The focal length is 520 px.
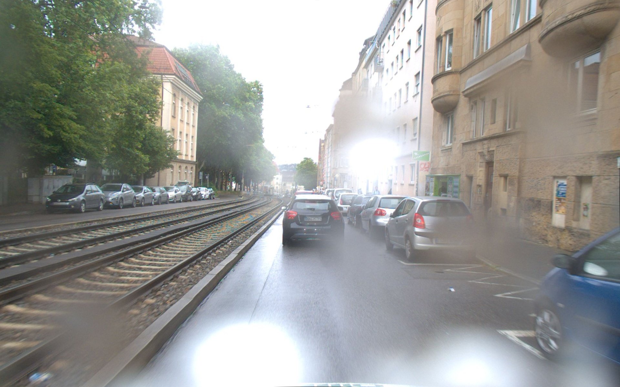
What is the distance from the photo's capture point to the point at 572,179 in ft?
44.1

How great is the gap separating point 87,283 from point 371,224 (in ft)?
34.7

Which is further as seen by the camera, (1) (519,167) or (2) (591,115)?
(1) (519,167)

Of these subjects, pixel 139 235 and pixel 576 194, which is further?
pixel 139 235

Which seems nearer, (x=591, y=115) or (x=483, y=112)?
(x=591, y=115)

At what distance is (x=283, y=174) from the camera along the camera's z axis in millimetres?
14116

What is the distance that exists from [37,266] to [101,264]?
117 centimetres

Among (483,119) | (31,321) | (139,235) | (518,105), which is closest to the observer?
(31,321)

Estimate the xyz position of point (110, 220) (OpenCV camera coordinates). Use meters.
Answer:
(-7.98, 1.11, 20.34)

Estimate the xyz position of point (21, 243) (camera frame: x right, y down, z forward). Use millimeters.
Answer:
(-6957, 1195, 12346)

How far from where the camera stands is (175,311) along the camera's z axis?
609cm

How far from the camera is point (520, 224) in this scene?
53.9 ft

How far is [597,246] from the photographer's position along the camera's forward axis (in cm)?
454

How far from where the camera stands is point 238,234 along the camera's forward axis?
17.7 metres

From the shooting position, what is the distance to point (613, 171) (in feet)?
38.3

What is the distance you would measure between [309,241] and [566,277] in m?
9.55

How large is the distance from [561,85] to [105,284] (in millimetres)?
12501

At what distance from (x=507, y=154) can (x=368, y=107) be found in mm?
41071

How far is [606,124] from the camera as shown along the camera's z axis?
39.5 feet

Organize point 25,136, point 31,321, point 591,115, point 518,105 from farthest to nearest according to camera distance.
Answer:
point 25,136
point 518,105
point 591,115
point 31,321

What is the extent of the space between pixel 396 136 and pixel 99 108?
2164cm

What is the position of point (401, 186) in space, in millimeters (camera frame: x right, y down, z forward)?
(6124, -255, 36740)

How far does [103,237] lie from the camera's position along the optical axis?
617 inches
